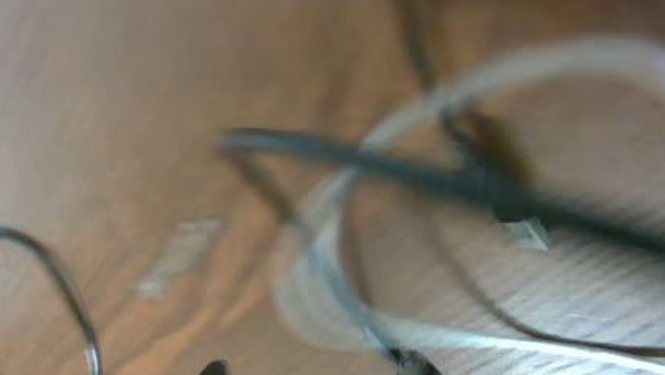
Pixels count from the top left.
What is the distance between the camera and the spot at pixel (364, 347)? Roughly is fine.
Roughly 22 centimetres.
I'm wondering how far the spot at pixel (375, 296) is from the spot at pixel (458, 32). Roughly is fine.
Close to 10 centimetres.
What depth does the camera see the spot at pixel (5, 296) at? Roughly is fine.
It's 38 centimetres away.
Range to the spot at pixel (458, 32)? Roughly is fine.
Maybe 17 centimetres.
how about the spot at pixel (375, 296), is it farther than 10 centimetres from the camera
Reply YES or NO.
YES
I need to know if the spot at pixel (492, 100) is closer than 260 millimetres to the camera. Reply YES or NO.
YES
